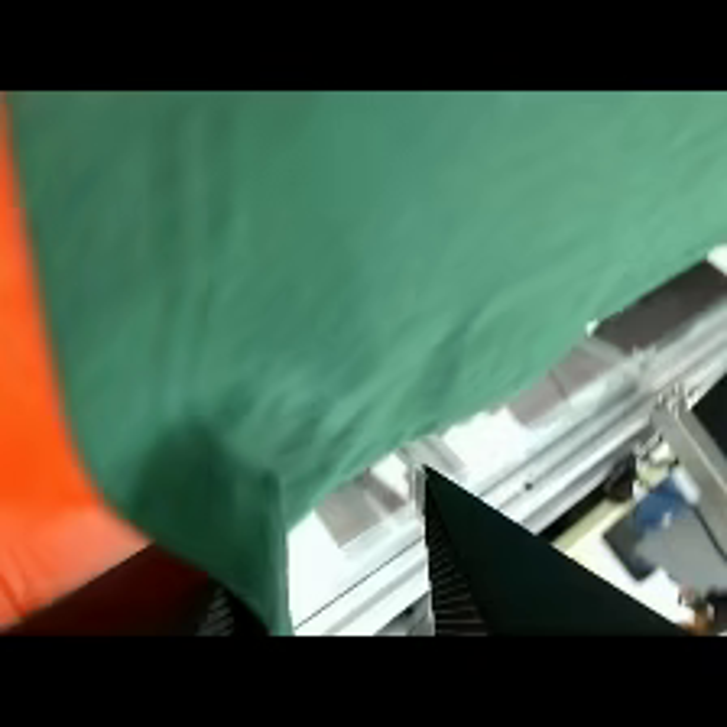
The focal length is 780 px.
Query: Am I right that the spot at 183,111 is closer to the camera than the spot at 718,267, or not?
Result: yes
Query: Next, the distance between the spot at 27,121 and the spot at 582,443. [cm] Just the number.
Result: 44.7
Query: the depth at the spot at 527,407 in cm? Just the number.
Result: 37.4
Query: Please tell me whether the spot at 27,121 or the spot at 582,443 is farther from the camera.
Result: spot at 582,443
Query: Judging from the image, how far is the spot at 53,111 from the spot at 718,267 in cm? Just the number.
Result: 43.1
